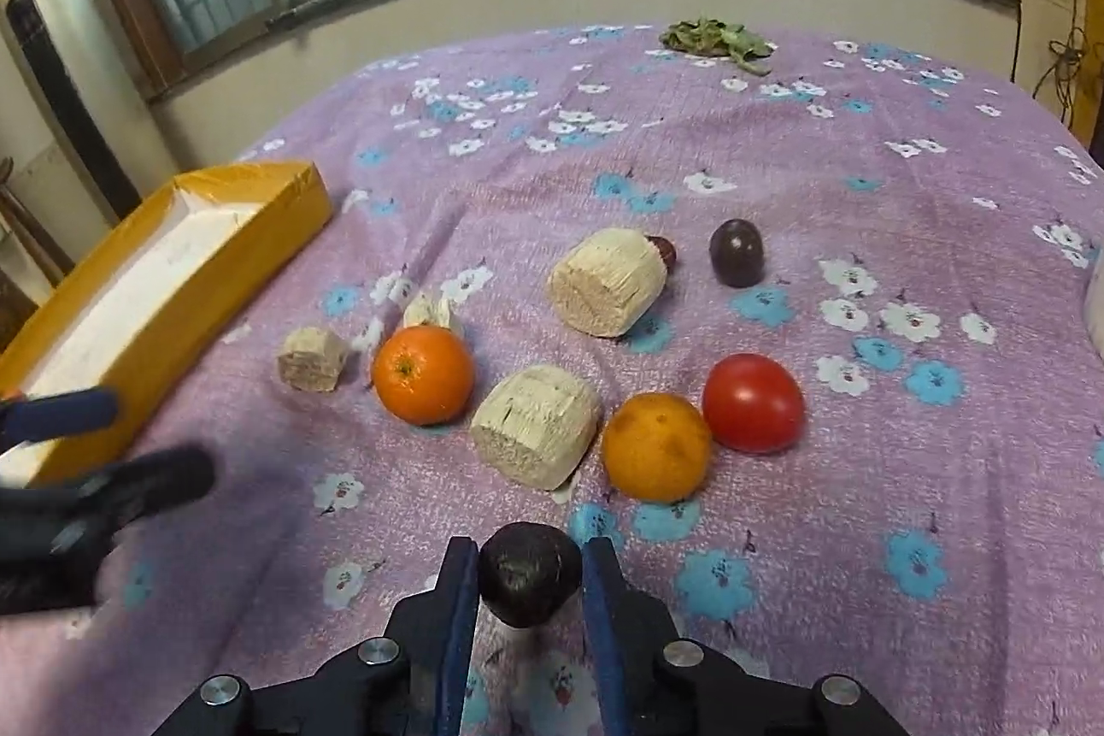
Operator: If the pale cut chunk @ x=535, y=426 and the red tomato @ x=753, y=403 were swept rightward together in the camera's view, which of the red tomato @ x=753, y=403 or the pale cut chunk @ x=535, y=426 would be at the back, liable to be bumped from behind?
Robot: the pale cut chunk
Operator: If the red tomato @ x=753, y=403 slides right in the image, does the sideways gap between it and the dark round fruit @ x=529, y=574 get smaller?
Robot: no
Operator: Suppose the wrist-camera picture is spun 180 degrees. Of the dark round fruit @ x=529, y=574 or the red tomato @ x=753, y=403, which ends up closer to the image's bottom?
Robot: the red tomato
